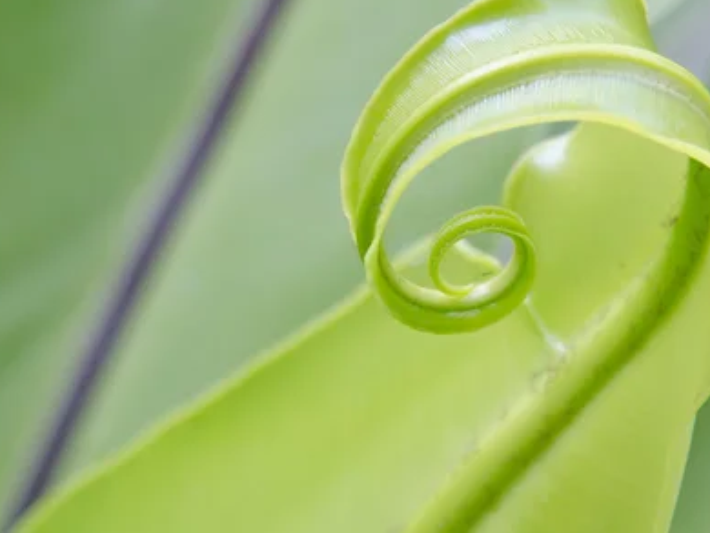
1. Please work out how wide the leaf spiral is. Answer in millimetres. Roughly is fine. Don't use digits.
Thirty-eight millimetres
